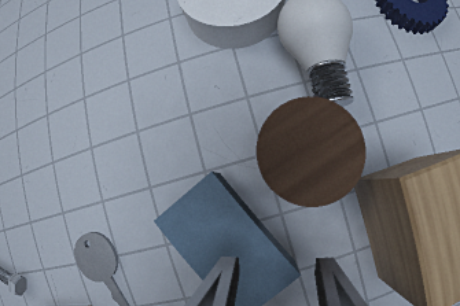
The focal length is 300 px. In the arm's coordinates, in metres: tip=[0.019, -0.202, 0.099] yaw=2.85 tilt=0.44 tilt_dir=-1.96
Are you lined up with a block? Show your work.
Block: at (228, 232)
Where the gripper would land: (275, 251)
Error right in the picture ≈ -0.017 m
Error up in the picture ≈ 0.007 m
Picture right, in the arm's axes = (cos(yaw), sin(yaw)) = (cos(2.85), sin(2.85)) = (-0.958, 0.287)
Picture up, in the arm's axes = (-sin(yaw), cos(yaw)) = (-0.287, -0.958)
Move = error right × picture right + error up × picture up = -0.017 × (-0.958, 0.287) + 0.007 × (-0.287, -0.958) = (0.014, -0.012) m
Target = tip + move = (0.019, -0.202) + (0.014, -0.012) = (0.033, -0.214) m
Distance to move = √(0.014² + (-0.012)²) = 0.018 m
Lined up (within 0.02 m)? 0.018 < 0.02, so yes
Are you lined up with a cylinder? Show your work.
Cylinder: at (311, 151)
Where the gripper would land: (275, 251)
Error right in the picture ≈ 0.012 m
Error up in the picture ≈ 0.037 m
Picture right, in the arm's axes = (cos(yaw), sin(yaw)) = (cos(2.85), sin(2.85)) = (-0.958, 0.287)
Picture up, in the arm's axes = (-sin(yaw), cos(yaw)) = (-0.287, -0.958)
Move = error right × picture right + error up × picture up = 0.012 × (-0.958, 0.287) + 0.037 × (-0.287, -0.958) = (-0.022, -0.032) m
Target = tip + move = (0.019, -0.202) + (-0.022, -0.032) = (-0.003, -0.234) m
Distance to move = √((-0.022)² + (-0.032)²) = 0.039 m
Lined up (within 0.02 m)? 0.039 ≥ 0.02, so no
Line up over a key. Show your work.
Key: at (103, 269)
Where the gripper would land: (275, 251)
Error right in the picture ≈ -0.084 m
Error up in the picture ≈ -0.020 m
Picture right, in the arm's axes = (cos(yaw), sin(yaw)) = (cos(2.85), sin(2.85)) = (-0.958, 0.287)
Picture up, in the arm's axes = (-sin(yaw), cos(yaw)) = (-0.287, -0.958)
Move = error right × picture right + error up × picture up = -0.084 × (-0.958, 0.287) + (-0.020) × (-0.287, -0.958) = (0.086, -0.005) m
Target = tip + move = (0.019, -0.202) + (0.086, -0.005) = (0.105, -0.207) m
Distance to move = √(0.086² + (-0.005)²) = 0.086 m
Lined up before moving (within 0.02 m)? 0.086 ≥ 0.02, so no
